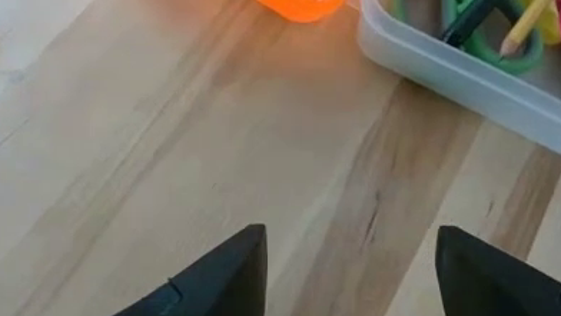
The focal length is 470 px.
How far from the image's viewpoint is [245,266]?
83 millimetres

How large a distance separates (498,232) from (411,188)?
0.043 meters

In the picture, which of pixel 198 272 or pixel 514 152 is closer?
pixel 198 272

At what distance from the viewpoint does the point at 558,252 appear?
0.193m

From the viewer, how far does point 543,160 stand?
8.17 inches

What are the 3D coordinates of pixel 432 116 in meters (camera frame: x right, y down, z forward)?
(0.071, -0.019, 0.210)

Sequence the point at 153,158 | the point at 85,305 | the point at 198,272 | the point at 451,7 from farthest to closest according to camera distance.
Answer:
1. the point at 451,7
2. the point at 153,158
3. the point at 85,305
4. the point at 198,272

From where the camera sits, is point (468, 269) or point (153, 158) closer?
point (468, 269)

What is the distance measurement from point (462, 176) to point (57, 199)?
167 millimetres

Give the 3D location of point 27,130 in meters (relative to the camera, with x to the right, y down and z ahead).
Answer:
(-0.099, -0.011, 0.191)

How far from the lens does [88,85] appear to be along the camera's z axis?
0.199 metres

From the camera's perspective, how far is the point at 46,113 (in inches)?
7.63

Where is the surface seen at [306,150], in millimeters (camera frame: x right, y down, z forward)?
(12, -3, 199)

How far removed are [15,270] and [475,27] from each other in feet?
0.709

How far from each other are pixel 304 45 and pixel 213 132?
0.060 m

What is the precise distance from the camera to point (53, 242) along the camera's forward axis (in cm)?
17.7

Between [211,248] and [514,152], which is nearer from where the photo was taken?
[211,248]

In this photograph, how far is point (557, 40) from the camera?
219mm

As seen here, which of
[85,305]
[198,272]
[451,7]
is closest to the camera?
[198,272]

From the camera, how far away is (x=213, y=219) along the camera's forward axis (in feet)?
0.608

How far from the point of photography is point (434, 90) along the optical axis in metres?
0.214

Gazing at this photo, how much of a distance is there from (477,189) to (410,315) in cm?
6.4

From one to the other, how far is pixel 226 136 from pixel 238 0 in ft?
0.224
